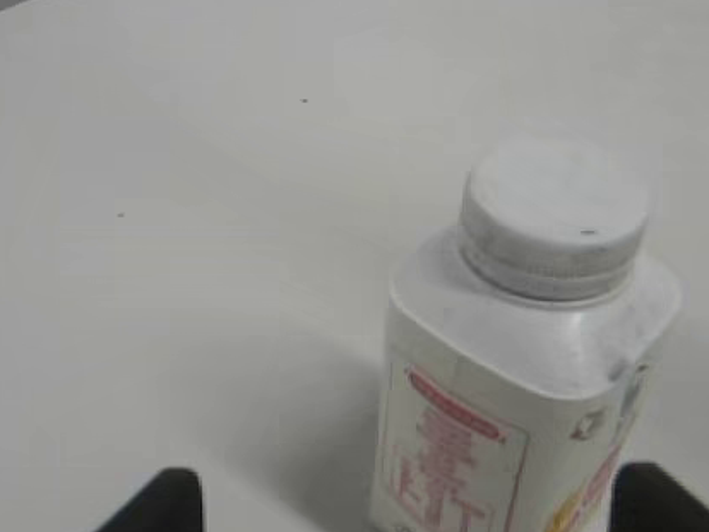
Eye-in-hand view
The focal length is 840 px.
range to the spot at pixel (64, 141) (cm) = 37
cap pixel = (554, 218)
